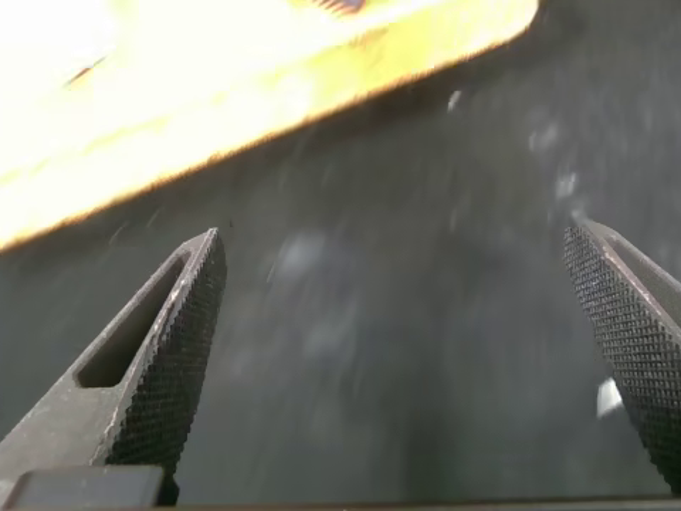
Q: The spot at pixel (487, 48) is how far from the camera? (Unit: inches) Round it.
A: 12 in
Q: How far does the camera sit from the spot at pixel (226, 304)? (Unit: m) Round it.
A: 0.28 m
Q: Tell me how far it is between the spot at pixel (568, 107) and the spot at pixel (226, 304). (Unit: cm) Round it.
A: 25 cm
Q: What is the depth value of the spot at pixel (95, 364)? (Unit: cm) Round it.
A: 8 cm
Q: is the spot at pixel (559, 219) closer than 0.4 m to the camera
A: yes
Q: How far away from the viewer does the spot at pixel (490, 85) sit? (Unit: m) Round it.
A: 0.30 m
